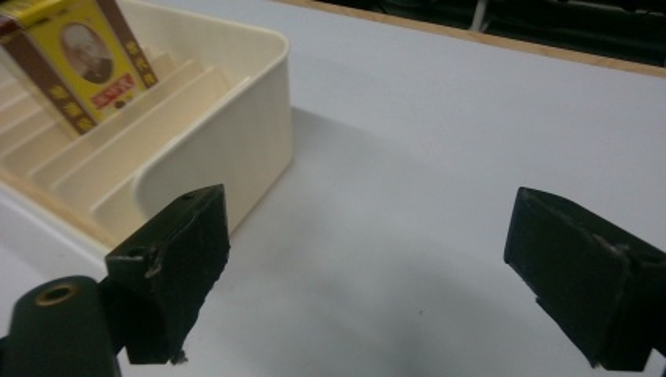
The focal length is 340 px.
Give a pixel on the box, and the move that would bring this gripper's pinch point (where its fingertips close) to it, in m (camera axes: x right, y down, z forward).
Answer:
(74, 63), offset (-0.143, -0.071, 0.063)

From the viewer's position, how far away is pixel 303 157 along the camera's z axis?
0.855ft

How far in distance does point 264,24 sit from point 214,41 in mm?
205

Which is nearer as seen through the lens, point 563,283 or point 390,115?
point 563,283

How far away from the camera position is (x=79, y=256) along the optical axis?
21.7cm

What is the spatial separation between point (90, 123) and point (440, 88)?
0.867 feet

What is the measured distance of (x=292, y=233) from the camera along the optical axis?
219 millimetres

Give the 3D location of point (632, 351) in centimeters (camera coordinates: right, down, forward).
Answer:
(5.6, 3.1, 6.4)

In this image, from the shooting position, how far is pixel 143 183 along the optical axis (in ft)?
0.442

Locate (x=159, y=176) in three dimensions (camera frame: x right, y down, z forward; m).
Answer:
(-0.071, -0.005, 0.140)

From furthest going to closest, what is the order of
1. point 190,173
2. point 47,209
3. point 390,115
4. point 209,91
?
point 390,115 → point 209,91 → point 47,209 → point 190,173

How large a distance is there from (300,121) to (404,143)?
0.289ft

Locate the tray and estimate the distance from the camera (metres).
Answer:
[259, 134], 0.195 metres

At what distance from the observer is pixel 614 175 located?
233 mm

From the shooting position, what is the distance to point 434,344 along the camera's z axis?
0.173 metres

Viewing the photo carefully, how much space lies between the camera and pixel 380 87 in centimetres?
31.0

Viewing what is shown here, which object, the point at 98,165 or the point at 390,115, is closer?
the point at 98,165

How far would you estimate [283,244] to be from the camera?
0.215 meters

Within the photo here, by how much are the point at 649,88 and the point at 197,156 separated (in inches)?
14.19
